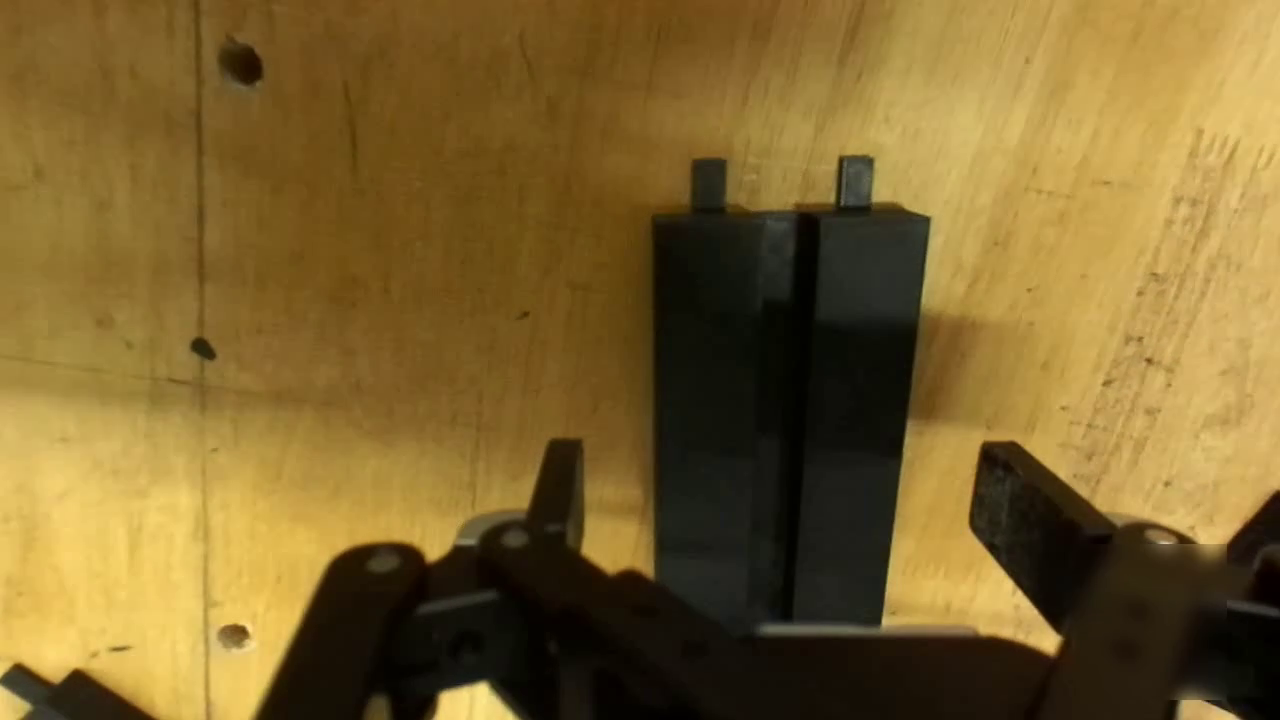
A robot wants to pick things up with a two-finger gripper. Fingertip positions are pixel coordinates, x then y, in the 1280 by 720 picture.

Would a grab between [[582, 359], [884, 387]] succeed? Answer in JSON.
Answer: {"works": false, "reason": "finger_hits_object"}

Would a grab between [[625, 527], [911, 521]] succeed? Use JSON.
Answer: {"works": true}

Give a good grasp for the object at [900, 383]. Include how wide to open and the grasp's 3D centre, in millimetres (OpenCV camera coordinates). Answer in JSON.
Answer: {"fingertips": [[623, 445], [926, 413]], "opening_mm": 83, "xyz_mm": [36, 18, 199]}

